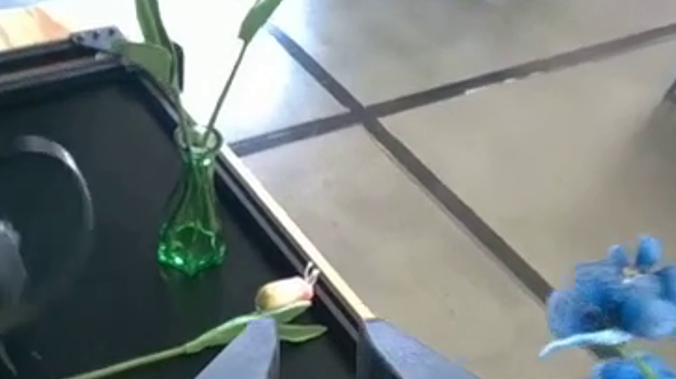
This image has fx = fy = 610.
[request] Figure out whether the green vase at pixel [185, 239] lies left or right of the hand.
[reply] Left
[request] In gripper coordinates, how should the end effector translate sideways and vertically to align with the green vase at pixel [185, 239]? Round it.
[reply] 3 in to the left; 5 in down
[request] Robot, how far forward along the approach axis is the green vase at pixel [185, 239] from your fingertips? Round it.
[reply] Around 16 in
